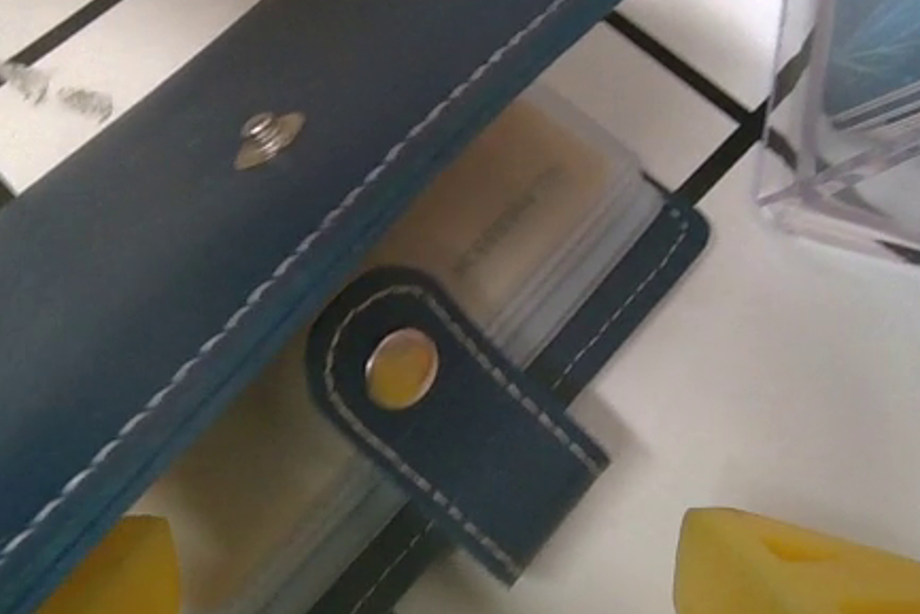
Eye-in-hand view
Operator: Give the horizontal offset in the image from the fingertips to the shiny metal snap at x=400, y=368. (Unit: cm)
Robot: Left: 0.3 cm
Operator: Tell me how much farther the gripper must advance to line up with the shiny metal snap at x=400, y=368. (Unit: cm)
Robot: 2.0 cm
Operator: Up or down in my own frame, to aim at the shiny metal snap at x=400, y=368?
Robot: Up
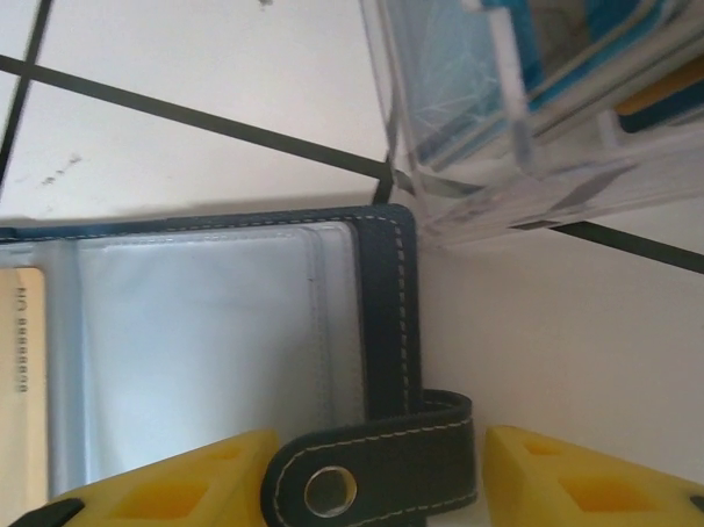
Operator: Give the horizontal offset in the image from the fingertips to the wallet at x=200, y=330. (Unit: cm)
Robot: Left: 4.0 cm
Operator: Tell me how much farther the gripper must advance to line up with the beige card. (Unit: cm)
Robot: 0.7 cm
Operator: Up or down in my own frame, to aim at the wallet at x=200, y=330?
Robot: Up
